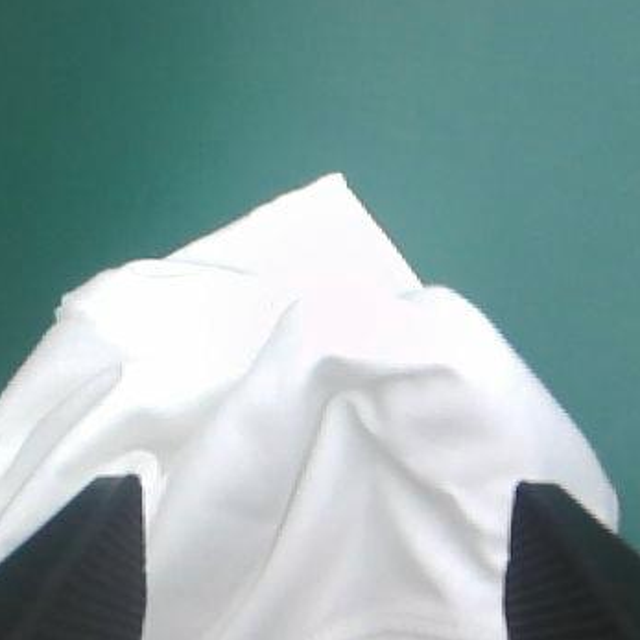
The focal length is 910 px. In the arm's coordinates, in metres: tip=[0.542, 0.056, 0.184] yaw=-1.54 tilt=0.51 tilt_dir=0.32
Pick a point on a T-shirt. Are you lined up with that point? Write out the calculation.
T-shirt: pixel (301, 401)
Where the gripper would land: (365, 504)
Error right in the picture ≈ -0.011 m
Error up in the picture ≈ 0.020 m
Picture right, in the arm's axes = (cos(yaw), sin(yaw)) = (cos(-1.54), sin(-1.54)) = (0.031, -1.000)
Picture up, in the arm's axes = (-sin(yaw), cos(yaw)) = (1.000, 0.031)
Move = error right × picture right + error up × picture up = -0.011 × (0.031, -1.000) + 0.020 × (1.000, 0.031) = (0.020, 0.012) m
Goal = tip + move = (0.542, 0.056) + (0.020, 0.012) = (0.562, 0.068) m
Length of the move = √(0.020² + 0.012²) = 0.023 m
Lined up (within 0.02 m)? 0.023 ≥ 0.02, so no
